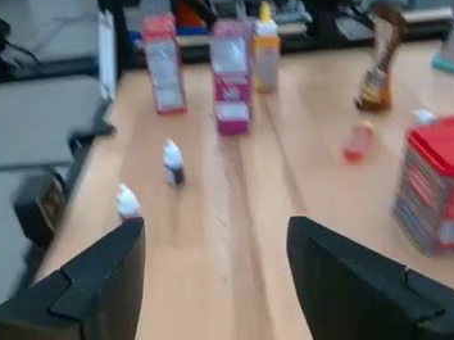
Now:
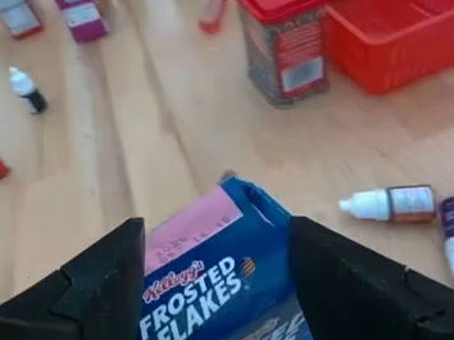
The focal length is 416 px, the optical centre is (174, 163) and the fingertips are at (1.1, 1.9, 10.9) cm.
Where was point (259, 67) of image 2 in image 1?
[412, 209]
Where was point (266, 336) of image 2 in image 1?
out of view
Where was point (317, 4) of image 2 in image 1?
out of view
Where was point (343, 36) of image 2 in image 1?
out of view
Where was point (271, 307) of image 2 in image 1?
out of view
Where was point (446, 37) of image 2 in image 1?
out of view
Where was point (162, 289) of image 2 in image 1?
out of view
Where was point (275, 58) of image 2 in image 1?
[442, 208]
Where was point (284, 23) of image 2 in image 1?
out of view
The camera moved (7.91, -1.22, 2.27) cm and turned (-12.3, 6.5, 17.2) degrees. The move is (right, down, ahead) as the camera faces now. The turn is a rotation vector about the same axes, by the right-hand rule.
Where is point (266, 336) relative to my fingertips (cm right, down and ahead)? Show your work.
Match in image 1: out of view, so can't triangulate
Estimated depth ≈ 10.4 cm
Right of the camera = (x - centre x) · depth / focal length = (266 - 174) · 10.4 / 416 = 2.3 cm
Down from the camera = (y - centre y) · depth / focal length = (336 - 163) · 10.4 / 416 = 4.3 cm
From the fingertips = (right, down, depth) - fingertips = (2.3, 4.3, 10.4) - (1.1, 1.9, 10.9) = (1.2, 2.4, -0.5) cm
If I closed now, would that point be between the fingertips? no
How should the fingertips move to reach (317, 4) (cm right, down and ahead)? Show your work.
Match in image 1: out of view, so can't triangulate
Estimated depth ≈ 26.3 cm
Right of the camera = (x - centre x) · depth / focal length = (317 - 174) · 26.3 / 416 = 9.0 cm
Down from the camera = (y - centre y) · depth / focal length = (4 - 163) · 26.3 / 416 = -10.1 cm
From the fingertips = (right, down, depth) - fingertips = (9.0, -10.1, 26.3) - (1.1, 1.9, 10.9) = (7.9, -12.0, 15.4) cm
If I closed now, would that point be between the fingertips? no
